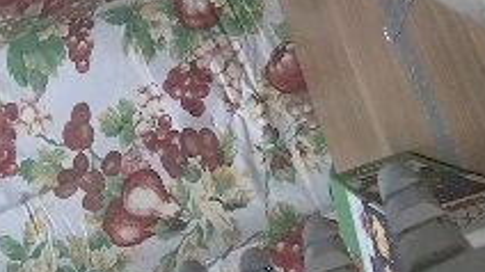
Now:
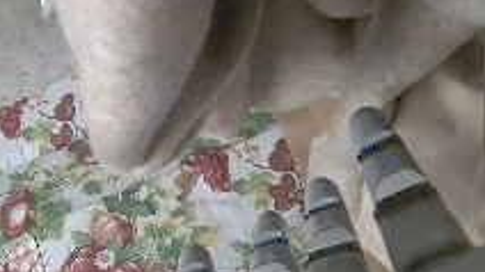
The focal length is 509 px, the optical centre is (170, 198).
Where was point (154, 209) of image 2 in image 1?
out of view
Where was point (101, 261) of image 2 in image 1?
out of view
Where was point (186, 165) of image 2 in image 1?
out of view
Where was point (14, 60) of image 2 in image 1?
out of view
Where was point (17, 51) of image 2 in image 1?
out of view
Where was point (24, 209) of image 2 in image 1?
out of view
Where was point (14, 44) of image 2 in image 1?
out of view
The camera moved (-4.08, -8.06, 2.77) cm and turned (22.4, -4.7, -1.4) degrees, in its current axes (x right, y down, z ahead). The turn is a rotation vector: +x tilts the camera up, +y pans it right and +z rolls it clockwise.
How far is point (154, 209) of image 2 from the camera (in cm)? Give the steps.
In image 1: out of view, so can't triangulate
Depth ≈ 78.6 cm
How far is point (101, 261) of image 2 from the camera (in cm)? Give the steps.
In image 1: out of view, so can't triangulate
Depth ≈ 76.4 cm
